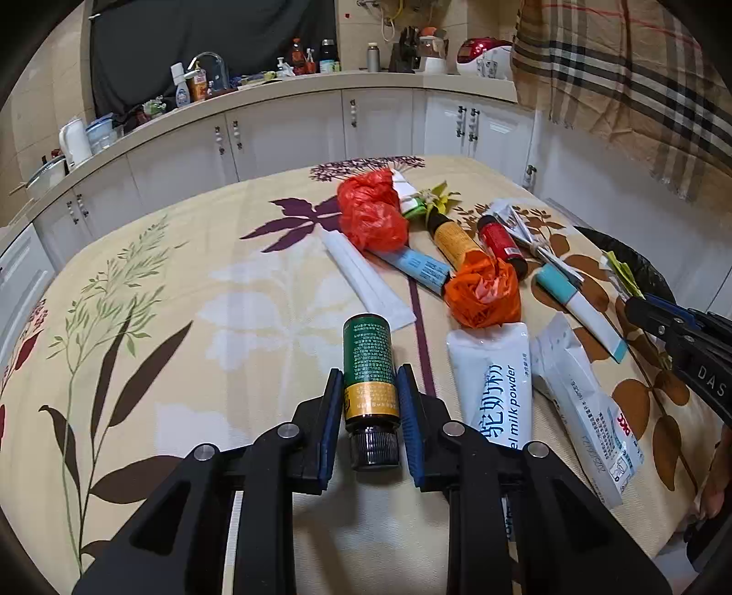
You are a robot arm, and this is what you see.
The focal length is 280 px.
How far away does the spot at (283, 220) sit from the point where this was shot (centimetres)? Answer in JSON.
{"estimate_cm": 26.0}
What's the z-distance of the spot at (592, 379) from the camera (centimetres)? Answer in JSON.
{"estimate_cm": 9.5}
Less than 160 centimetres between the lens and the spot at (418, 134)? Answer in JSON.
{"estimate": true}
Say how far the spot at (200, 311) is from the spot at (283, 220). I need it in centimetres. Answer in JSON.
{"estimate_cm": 12.8}
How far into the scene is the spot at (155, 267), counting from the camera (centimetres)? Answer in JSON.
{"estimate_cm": 22.1}
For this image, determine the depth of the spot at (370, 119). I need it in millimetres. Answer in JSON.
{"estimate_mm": 941}
